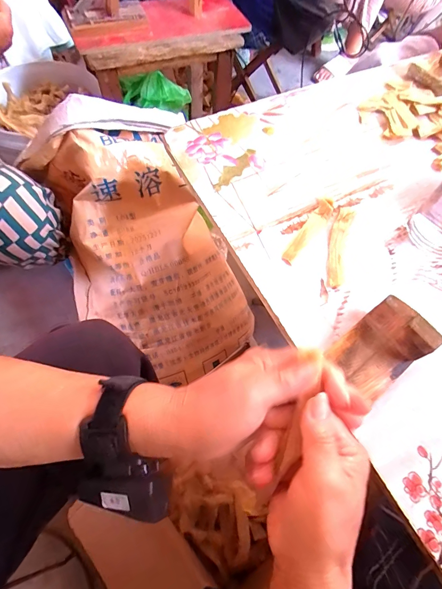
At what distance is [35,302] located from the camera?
876mm

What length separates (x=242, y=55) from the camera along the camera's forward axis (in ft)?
4.117

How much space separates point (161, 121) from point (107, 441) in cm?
55.9

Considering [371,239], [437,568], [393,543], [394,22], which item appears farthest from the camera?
[394,22]

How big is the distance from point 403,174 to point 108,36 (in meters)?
0.633

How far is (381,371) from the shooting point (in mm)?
327

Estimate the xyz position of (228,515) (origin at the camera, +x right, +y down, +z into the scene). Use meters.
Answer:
(0.012, 0.376, 0.572)

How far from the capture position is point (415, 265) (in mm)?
404

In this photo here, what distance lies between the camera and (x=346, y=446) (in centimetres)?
23.1

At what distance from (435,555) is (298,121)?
1.749 ft

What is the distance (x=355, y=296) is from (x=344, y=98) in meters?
0.362

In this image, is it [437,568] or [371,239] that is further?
[371,239]

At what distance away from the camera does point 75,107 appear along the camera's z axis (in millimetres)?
503

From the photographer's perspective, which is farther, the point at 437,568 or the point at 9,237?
the point at 9,237

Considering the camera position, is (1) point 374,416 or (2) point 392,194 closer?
(1) point 374,416

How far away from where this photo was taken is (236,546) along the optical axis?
0.565 metres

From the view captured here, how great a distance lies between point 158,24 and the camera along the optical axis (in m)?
0.715

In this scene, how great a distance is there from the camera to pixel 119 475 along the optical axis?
255 mm

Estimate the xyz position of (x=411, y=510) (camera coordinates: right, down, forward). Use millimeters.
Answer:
(164, 187, 290)

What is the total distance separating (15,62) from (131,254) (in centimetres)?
60.9

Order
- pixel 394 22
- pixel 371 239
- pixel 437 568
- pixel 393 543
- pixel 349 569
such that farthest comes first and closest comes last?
pixel 394 22, pixel 393 543, pixel 371 239, pixel 437 568, pixel 349 569

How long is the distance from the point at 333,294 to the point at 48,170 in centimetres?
52.1

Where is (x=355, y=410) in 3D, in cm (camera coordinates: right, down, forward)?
(9.7, 8.3, 24.1)
